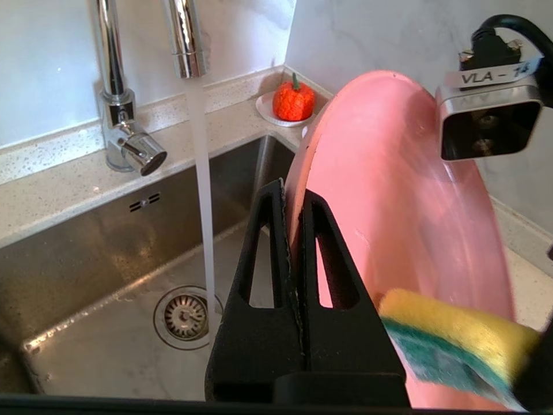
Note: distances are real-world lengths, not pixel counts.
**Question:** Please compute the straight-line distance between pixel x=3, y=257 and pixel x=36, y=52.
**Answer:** ~0.252m

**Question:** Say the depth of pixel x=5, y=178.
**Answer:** ~0.478m

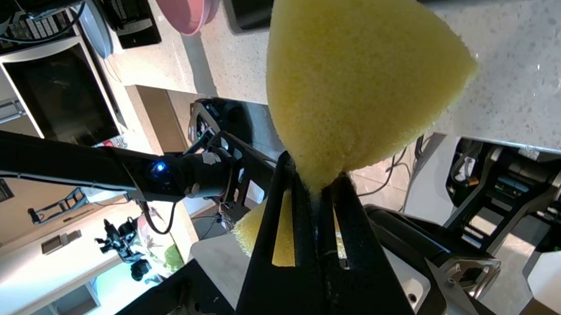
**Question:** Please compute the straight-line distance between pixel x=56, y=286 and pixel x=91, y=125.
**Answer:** ~2.769m

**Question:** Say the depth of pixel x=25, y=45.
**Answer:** ~1.245m

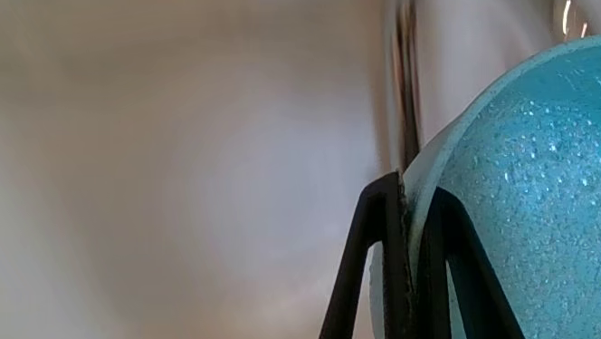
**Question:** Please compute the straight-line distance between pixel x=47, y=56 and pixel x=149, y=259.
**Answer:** ~0.164m

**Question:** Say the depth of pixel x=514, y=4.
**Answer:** ~0.518m

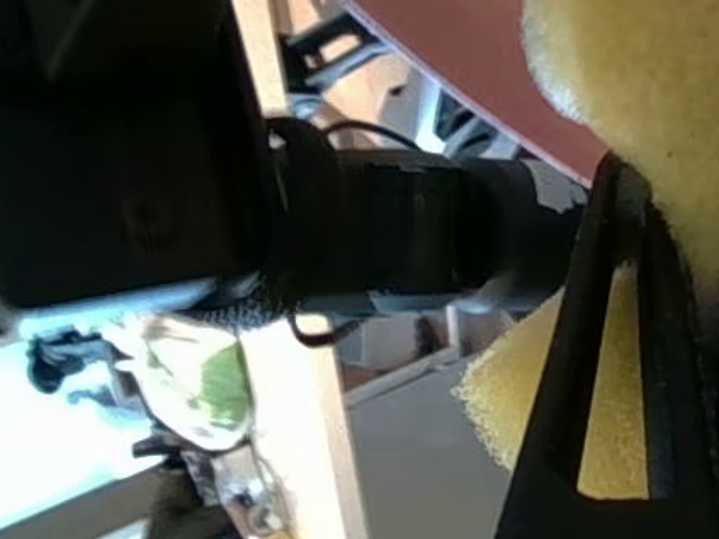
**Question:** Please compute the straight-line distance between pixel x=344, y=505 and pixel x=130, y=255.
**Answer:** ~1.326m

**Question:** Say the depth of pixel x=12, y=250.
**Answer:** ~0.224m

